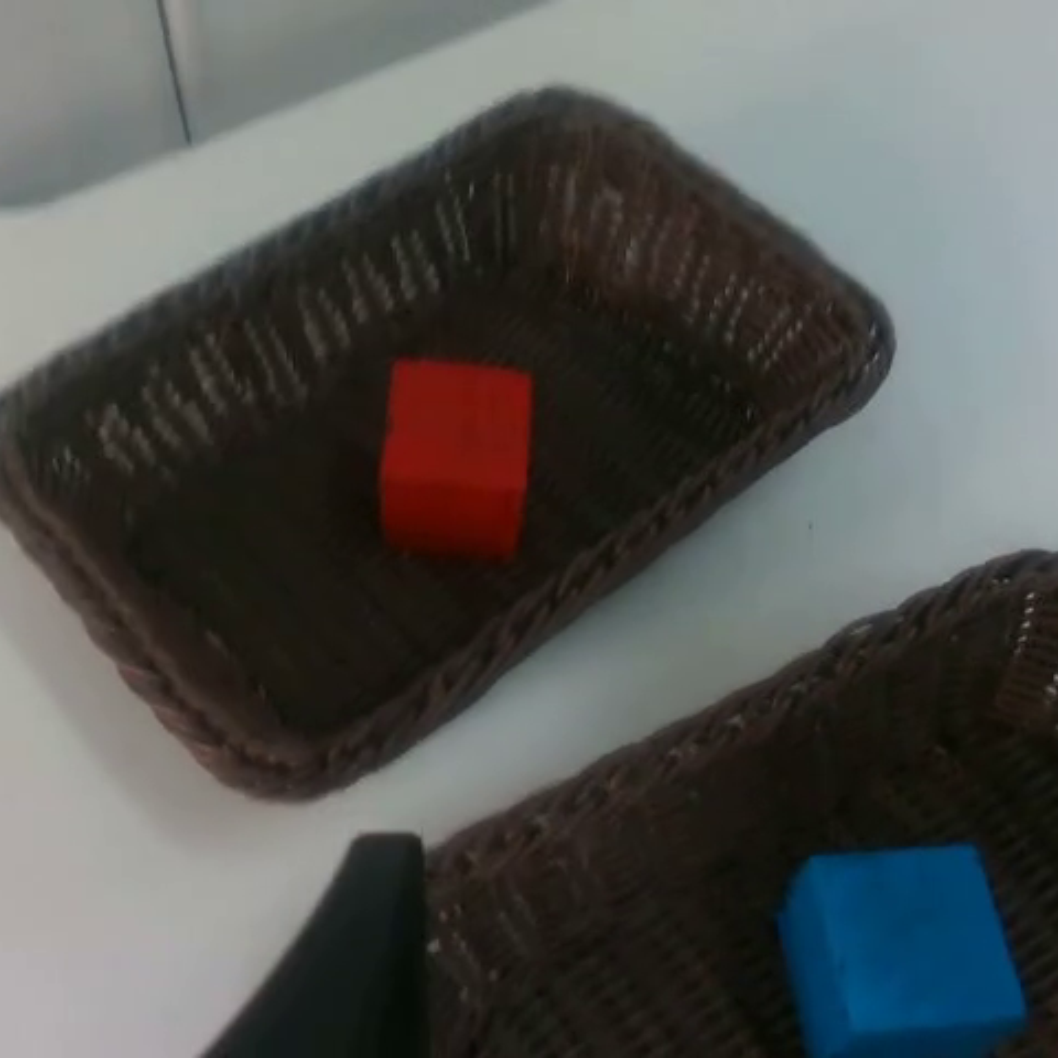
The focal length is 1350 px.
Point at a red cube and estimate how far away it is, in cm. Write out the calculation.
Pixel: (457, 457)
Edge pixels: (446, 554), (464, 363)
Span in pixels = sqrt((464 - 446)**2 + (554 - 363)**2) = 192 px
True span ~ 6.9 cm
Depth = focal length * true span / span in pixels = 1350 * 6.9 / 192 = 48.5 cm
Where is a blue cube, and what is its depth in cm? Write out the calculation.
Pixel: (898, 948)
Edge pixels: (788, 966), (1010, 946)
Span in pixels = sqrt((1010 - 788)**2 + (966 - 946)**2) = 223 px
True span ~ 6.3 cm
Depth = focal length * true span / span in pixels = 1350 * 6.3 / 223 = 38.1 cm
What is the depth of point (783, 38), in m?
0.68
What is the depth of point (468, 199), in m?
0.55
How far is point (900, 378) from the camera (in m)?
0.57
